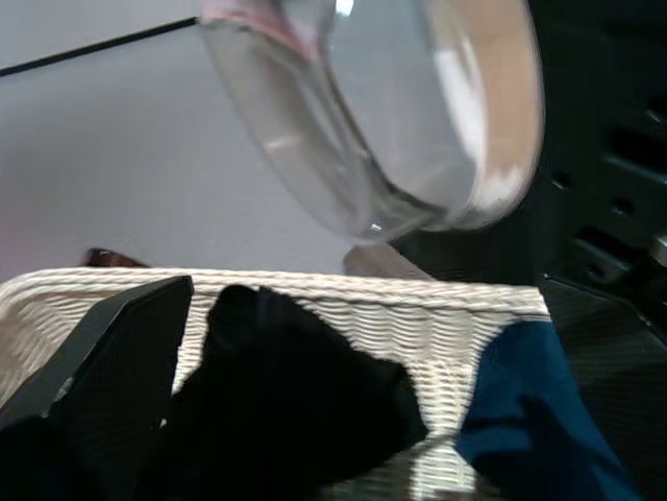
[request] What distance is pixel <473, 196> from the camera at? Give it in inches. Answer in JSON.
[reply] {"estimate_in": 9.1}
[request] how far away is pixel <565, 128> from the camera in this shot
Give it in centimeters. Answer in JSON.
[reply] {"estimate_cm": 16.7}
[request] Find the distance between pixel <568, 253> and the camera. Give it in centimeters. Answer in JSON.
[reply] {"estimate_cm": 20.9}
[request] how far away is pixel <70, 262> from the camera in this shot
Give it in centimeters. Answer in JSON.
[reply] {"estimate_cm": 87.4}
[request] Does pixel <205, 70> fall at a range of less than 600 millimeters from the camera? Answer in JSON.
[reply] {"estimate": false}
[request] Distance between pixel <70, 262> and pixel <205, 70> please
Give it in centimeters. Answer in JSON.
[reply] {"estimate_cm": 75.7}
